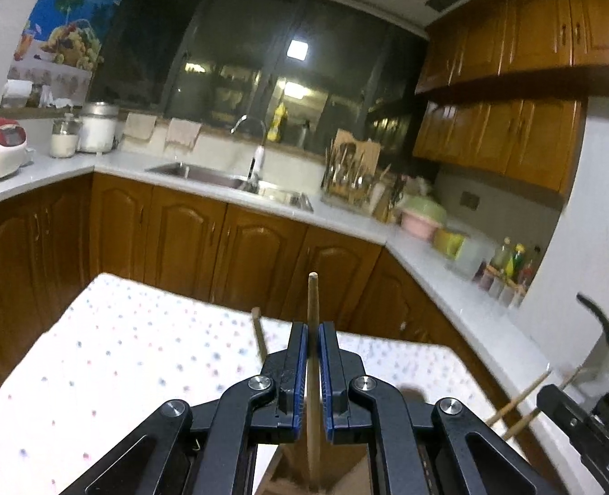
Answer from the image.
Operator: The spot at pixel (330, 173) — depth? (in m) Roughly is fine.
Robot: The spot at pixel (330, 173) sits 1.4 m from the camera.
Operator: I need to know which is nearer the camera, the sink at (205, 173) or the dotted white cloth at (119, 360).
Robot: Between the dotted white cloth at (119, 360) and the sink at (205, 173), the nearer to the camera turns out to be the dotted white cloth.
Operator: How far is the white counter at (359, 224) away from the utensil rack at (349, 173)? (in m) Roughly is fine.
Robot: The segment joining the white counter at (359, 224) and the utensil rack at (349, 173) has a length of 0.3 m.
Operator: how far apart the sink at (205, 173) and the dotted white cloth at (119, 360)
(in m) Roughly is fine.
Robot: Between the sink at (205, 173) and the dotted white cloth at (119, 360), the distance is 1.3 m.
Operator: So how far away from us is the utensil rack at (349, 173) in this picture? (in m) Roughly is fine.
Robot: Relative to the camera, the utensil rack at (349, 173) sits at a depth of 1.4 m.
